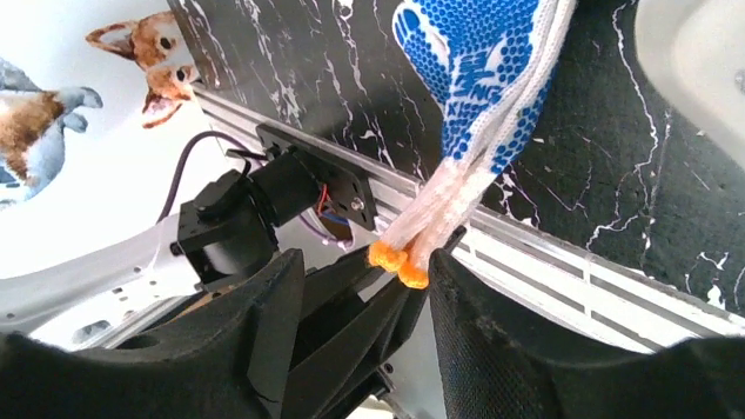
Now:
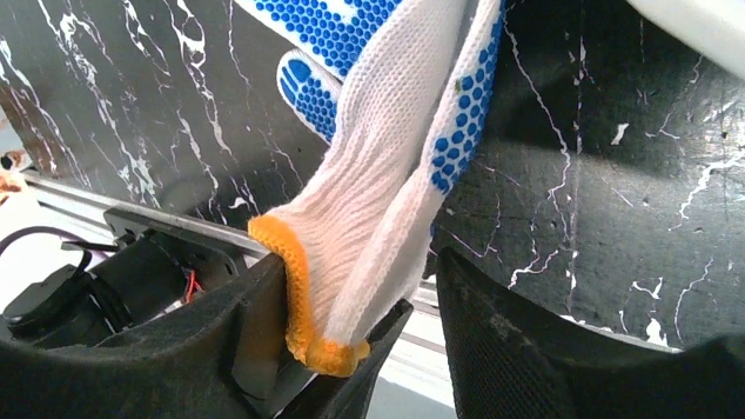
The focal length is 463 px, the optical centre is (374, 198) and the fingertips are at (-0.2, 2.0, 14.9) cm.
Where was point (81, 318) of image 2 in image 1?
[244, 214]
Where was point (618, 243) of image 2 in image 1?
[692, 218]
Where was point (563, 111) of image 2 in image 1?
[656, 101]
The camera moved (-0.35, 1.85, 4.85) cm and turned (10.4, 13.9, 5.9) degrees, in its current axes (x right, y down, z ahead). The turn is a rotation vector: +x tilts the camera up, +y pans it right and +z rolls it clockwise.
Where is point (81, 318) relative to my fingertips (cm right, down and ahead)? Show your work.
Match in image 1: (244, 214)
Lens distortion: small, but the point shifts too little to triangulate reliably
Estimated depth ≈ 31.5 cm
Right of the camera ≈ -20.2 cm
Down from the camera ≈ 8.3 cm
Offset = (right, down, depth) − fingertips = (-20.2, 8.3, 31.5) − (-0.2, 2.0, 14.9) = (-20.0, 6.3, 16.6) cm
Between the fingers? no
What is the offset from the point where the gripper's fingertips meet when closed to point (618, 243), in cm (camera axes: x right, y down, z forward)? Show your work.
Match in image 1: (692, 218)
Lens distortion: small
Corrected for the turn = (692, 218) rotated by (-10.4, -13.9, -5.9) degrees = (556, 272)
Parallax in x = 556 − 618 = -62 px
Pixels from centre = 556 − 374 = 182 px
Depth = (focal length × move right − pixels from centre × move ahead) ÷ parallax = (463 × (-0.35) − 182 × 4.85) ÷ (-62) = (-162.05 − 882.7) ÷ (-62) = -1044.75 ÷ (-62) = 16.9 cm
Right of the camera ≈ 9.1 cm
Down from the camera ≈ 1.6 cm
Offset = (right, down, depth) − fingertips = (9.1, 1.6, 16.9) − (-0.2, 2.0, 14.9) = (9.3, -0.4, 2.0) cm
Between the fingers? no
